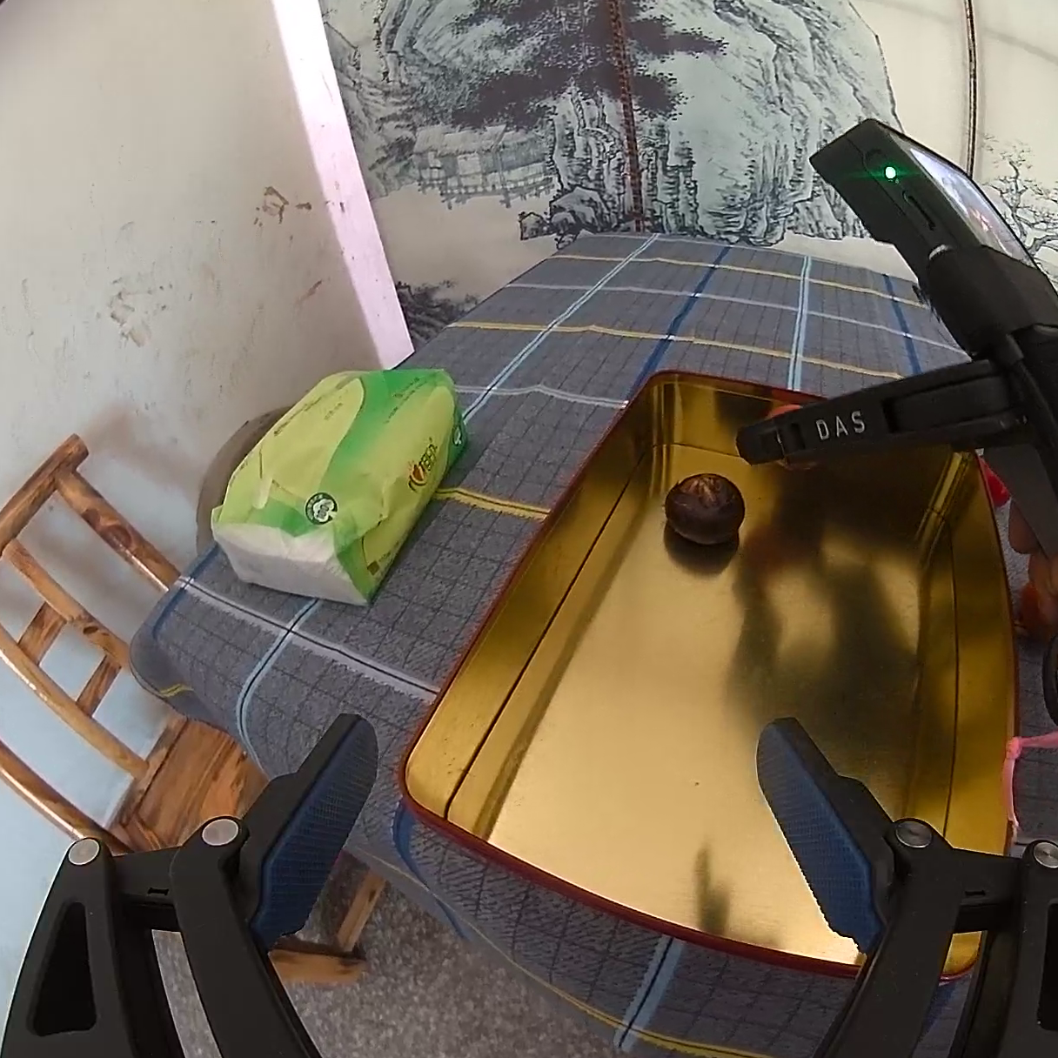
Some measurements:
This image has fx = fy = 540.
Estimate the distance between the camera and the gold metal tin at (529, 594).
19.4cm
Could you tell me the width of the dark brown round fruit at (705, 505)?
3.7cm
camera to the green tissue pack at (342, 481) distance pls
23.3cm
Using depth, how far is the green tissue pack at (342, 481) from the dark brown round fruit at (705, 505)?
16.7cm
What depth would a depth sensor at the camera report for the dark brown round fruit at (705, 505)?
23.1cm
